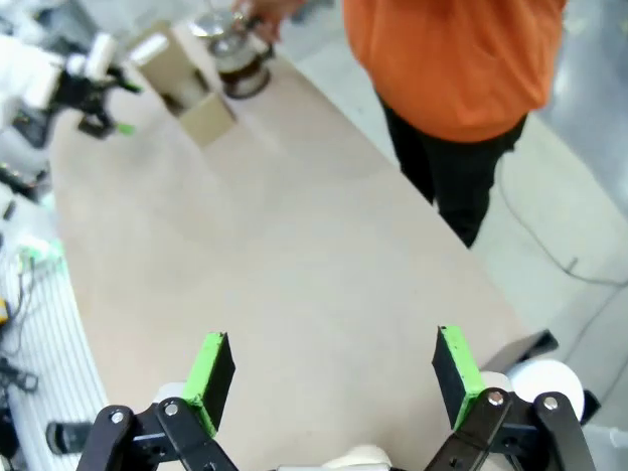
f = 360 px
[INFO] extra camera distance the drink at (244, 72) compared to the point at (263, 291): 10.6 cm
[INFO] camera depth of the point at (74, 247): 62.7 cm
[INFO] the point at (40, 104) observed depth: 41.7 cm
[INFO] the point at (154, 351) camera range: 51.5 cm
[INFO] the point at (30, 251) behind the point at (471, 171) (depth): 11.9 cm
